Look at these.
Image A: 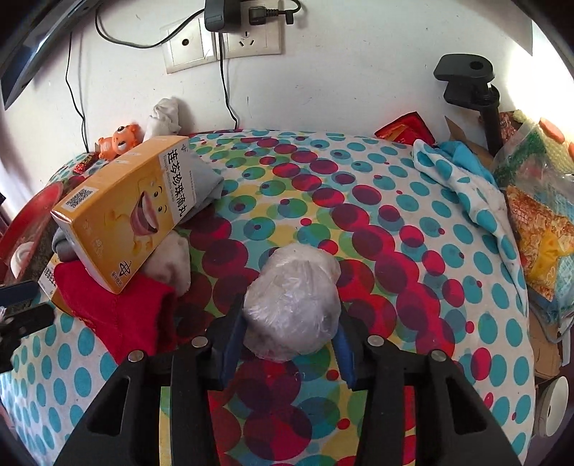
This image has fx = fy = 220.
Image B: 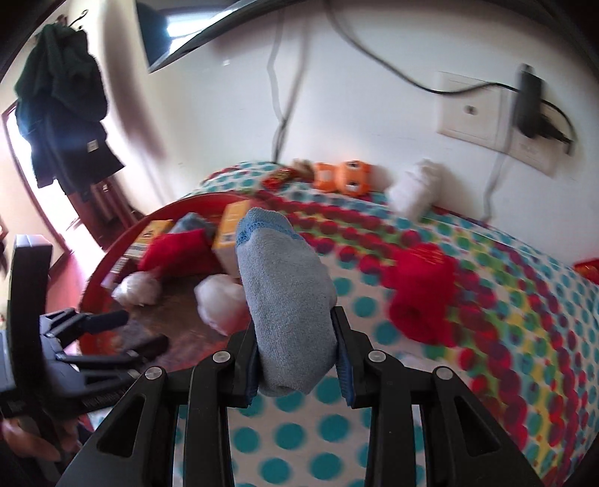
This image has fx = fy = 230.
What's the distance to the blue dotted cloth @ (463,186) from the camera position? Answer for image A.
0.161m
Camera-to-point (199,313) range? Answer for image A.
0.127m
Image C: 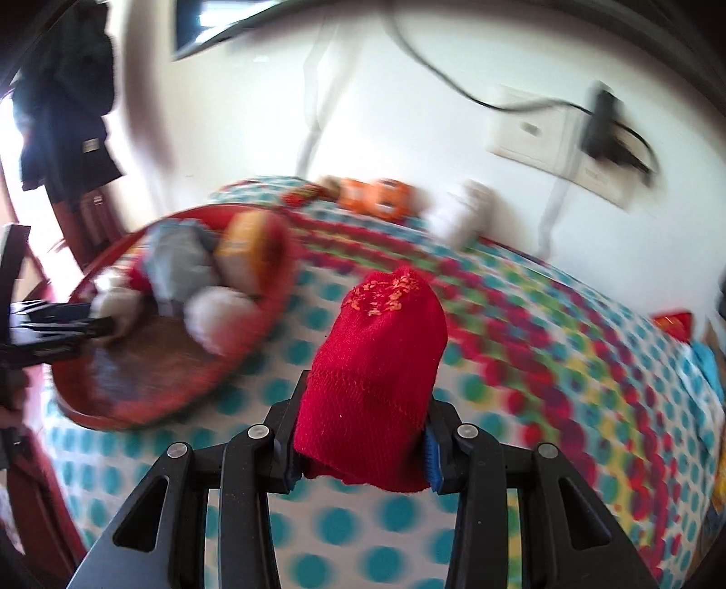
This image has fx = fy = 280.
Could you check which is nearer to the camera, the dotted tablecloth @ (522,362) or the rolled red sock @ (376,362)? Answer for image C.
the rolled red sock
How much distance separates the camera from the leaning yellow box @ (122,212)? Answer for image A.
0.081m
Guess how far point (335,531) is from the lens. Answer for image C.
0.121m
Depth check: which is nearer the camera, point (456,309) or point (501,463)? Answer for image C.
point (501,463)
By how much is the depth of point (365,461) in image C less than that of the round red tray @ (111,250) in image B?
0.227m
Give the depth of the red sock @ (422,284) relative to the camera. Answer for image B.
0.162m
